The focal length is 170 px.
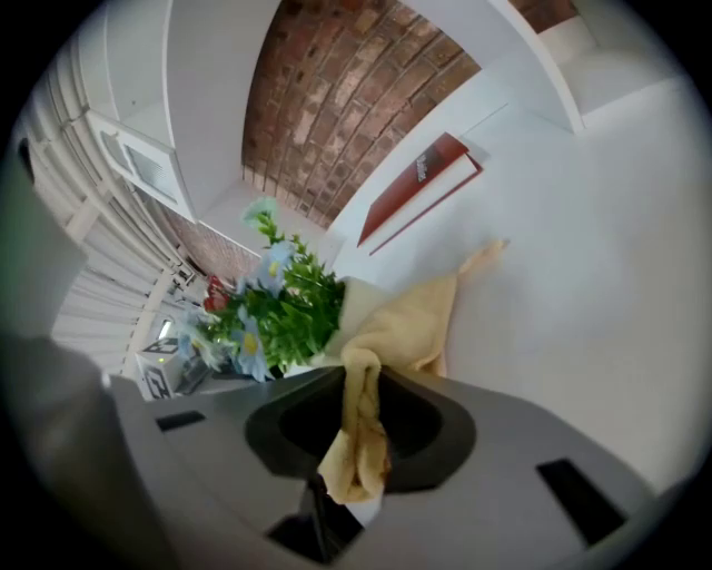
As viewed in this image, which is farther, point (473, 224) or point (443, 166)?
point (443, 166)

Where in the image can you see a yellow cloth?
[401,330]

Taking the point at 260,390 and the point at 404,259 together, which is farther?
the point at 404,259

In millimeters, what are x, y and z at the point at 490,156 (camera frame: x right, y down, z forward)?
(180, -179, 167)

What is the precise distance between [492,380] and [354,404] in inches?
3.54

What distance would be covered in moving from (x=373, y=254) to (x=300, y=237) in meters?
0.392

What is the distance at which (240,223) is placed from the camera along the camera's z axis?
0.502 metres

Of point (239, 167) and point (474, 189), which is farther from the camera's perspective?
point (239, 167)

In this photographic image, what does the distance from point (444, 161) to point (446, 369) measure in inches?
10.02

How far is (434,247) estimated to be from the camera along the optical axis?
0.194 meters

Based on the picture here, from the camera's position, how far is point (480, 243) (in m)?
0.139

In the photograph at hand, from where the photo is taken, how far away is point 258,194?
559 millimetres

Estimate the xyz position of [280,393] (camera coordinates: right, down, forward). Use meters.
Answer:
(-0.035, 0.048, 0.061)

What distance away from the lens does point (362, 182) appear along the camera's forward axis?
1.693 ft

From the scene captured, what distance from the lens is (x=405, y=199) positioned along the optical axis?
9.68 inches

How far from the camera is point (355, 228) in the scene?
604 mm

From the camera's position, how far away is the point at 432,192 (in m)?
0.218

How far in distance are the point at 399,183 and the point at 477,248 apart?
247 mm
